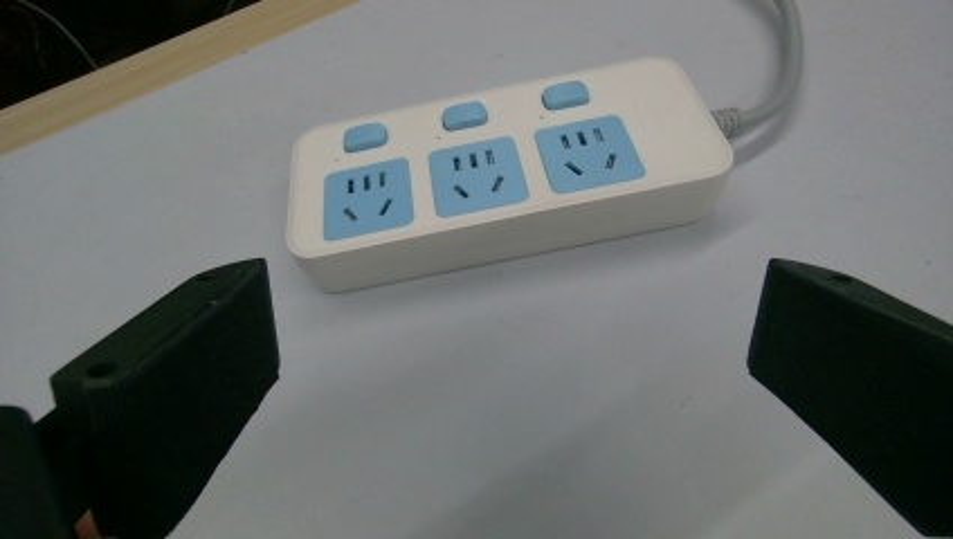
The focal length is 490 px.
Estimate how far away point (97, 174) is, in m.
0.261
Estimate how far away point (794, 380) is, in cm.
8.3
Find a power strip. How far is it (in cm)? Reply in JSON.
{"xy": [533, 167], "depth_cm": 18.2}
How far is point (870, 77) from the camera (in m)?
0.220
